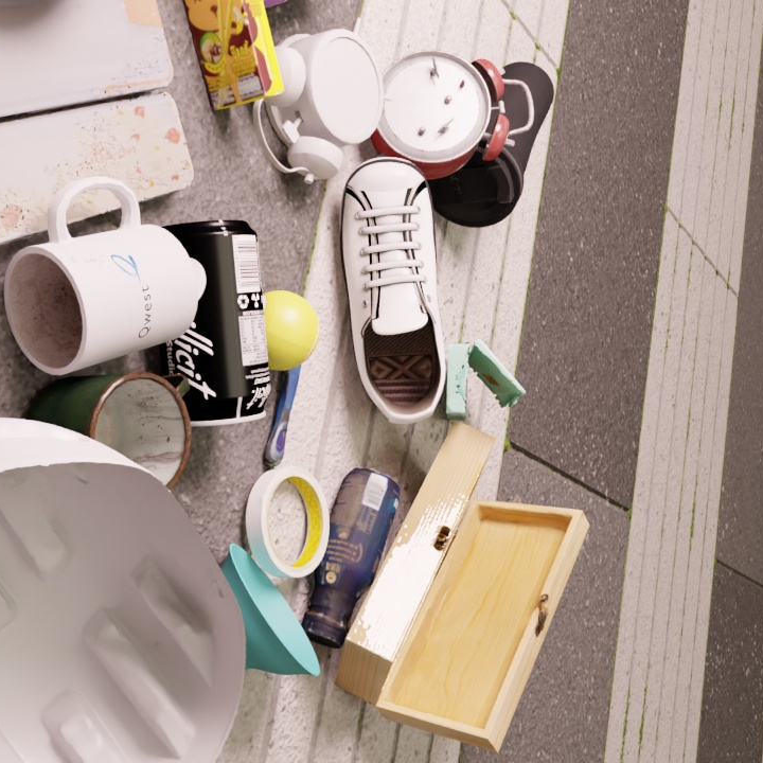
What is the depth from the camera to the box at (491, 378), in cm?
95.9
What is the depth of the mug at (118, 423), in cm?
65.7
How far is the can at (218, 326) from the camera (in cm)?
72.6
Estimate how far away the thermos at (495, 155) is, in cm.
104.5
